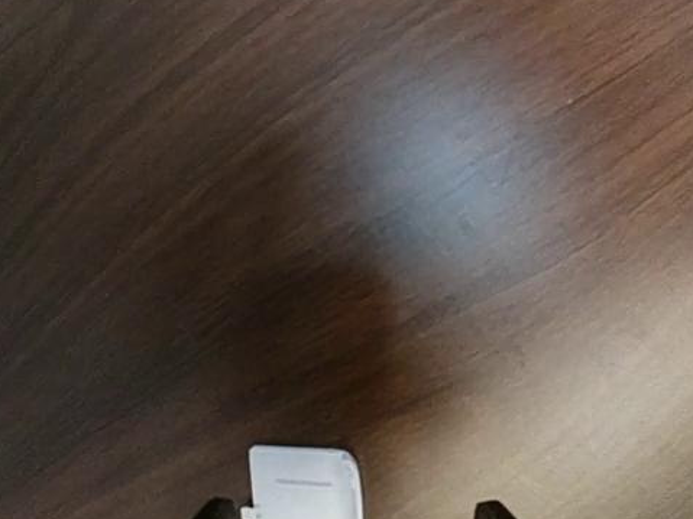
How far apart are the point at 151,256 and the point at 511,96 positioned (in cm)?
12.2

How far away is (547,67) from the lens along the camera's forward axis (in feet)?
0.439

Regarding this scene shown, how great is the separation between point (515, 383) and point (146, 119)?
143 mm

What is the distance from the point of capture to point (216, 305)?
0.145 m

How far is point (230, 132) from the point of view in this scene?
5.67 inches

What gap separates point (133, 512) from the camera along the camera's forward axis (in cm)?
15.1

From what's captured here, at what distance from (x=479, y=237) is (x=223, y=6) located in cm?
11.1

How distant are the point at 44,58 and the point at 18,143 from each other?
34 mm

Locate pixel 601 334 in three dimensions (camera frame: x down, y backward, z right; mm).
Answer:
(23, -134, 78)

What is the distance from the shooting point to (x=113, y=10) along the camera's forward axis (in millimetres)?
148

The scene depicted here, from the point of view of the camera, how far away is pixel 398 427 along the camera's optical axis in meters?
0.141

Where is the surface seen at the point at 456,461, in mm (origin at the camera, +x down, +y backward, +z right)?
(62, -139, 34)

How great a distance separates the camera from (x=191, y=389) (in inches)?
5.79

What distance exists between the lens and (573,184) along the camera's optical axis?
0.134 metres

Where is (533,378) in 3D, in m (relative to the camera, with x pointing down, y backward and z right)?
(0.035, -0.136, 0.056)

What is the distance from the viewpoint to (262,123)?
14.3 cm

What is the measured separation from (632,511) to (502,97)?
0.145 meters

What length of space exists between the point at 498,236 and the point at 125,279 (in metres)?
0.118
